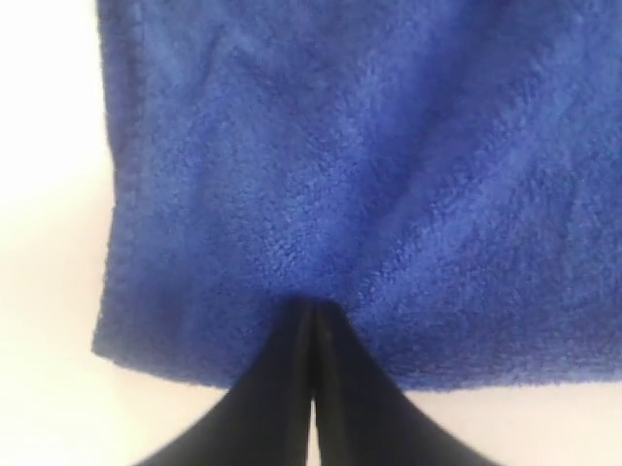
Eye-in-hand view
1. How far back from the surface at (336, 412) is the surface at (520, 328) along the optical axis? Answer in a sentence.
The depth offset of the surface at (520, 328) relative to the surface at (336, 412) is 3.5 centimeters.
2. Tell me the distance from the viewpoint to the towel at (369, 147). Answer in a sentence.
The towel at (369, 147) is at a depth of 11.1 centimeters.
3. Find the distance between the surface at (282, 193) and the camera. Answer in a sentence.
The surface at (282, 193) lies at roughly 11.2 centimeters from the camera.
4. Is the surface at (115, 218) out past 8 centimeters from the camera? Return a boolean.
true
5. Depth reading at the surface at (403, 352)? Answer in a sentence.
Judging by eye, the surface at (403, 352) is 11.2 centimeters from the camera.
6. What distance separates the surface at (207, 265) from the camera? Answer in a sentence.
In this image, the depth of the surface at (207, 265) is roughly 11.8 centimeters.
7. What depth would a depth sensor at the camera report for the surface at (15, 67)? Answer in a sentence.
The depth of the surface at (15, 67) is 12.2 centimeters.
